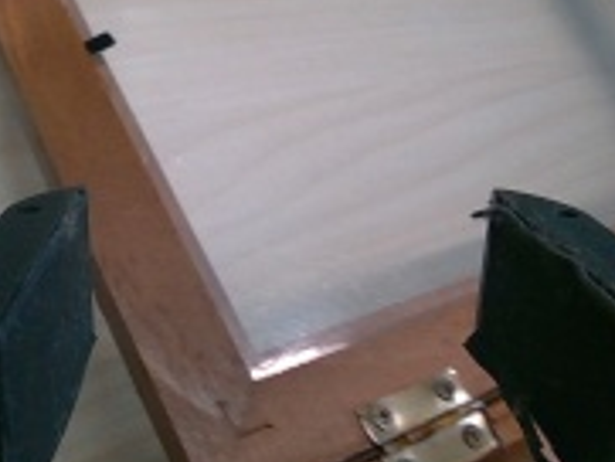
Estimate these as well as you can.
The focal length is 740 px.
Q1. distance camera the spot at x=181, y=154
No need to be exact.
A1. 19 centimeters from the camera.

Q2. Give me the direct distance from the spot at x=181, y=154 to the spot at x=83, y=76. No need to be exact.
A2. Looks like 5 centimeters.

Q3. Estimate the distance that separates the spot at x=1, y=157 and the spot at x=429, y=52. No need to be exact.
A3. 15 centimeters or so.

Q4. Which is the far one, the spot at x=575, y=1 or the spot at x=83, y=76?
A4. The spot at x=575, y=1, it's more distant.

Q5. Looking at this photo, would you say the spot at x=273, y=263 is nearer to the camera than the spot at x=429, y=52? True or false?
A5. true

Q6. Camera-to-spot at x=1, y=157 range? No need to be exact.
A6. Roughly 17 centimeters.

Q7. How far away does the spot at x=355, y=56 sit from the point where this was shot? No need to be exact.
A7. Looks like 24 centimeters.

